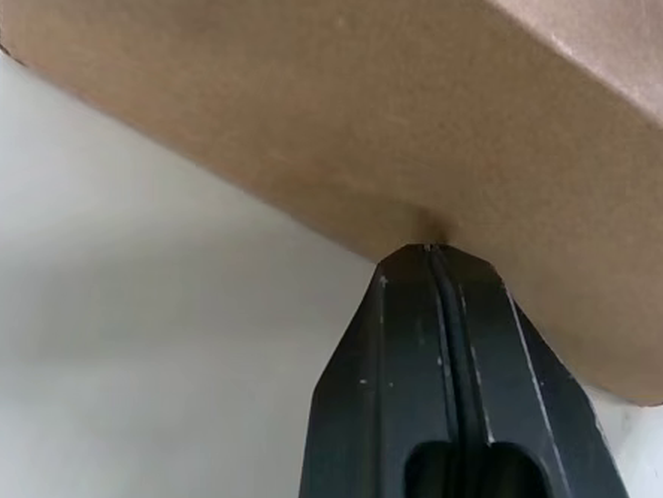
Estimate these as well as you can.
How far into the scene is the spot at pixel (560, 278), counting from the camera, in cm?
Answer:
9.0 cm
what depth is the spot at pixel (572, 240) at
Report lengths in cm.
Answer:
8.1 cm
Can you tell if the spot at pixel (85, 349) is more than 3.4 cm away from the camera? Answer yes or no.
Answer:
yes
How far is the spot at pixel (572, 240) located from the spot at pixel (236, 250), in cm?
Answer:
5.1 cm
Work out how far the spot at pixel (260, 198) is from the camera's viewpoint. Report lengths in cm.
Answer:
10.1 cm
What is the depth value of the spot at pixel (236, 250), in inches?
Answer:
3.8 in
